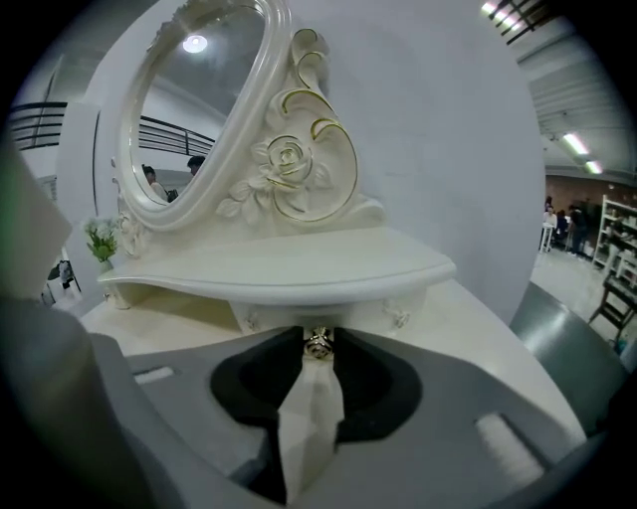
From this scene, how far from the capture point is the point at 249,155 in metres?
0.178

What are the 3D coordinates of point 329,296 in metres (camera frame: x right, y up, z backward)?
(0.006, -0.027, -0.093)

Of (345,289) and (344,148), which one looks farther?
(344,148)

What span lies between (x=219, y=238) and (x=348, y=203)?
21.7 centimetres

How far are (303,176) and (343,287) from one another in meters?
0.149

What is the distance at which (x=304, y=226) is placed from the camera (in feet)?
0.681

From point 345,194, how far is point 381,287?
0.134 m

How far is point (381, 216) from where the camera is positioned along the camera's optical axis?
0.659 ft

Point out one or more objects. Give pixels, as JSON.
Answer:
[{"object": "small white drawer", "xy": [351, 316]}, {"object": "raised white shelf", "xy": [289, 262]}, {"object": "small round gold-coloured metal knob", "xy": [319, 344]}]

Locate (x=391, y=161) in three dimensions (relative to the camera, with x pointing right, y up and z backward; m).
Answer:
(0.106, 0.137, -0.191)

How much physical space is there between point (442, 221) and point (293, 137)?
0.266 metres

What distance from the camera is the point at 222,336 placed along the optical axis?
16.4 cm

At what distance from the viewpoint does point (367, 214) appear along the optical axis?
197mm

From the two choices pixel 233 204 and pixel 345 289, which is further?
pixel 233 204

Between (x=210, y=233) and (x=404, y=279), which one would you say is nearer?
(x=404, y=279)

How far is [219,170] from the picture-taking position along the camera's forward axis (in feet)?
0.591

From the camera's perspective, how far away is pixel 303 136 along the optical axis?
16.8 centimetres

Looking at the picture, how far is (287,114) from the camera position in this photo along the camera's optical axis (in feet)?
0.510
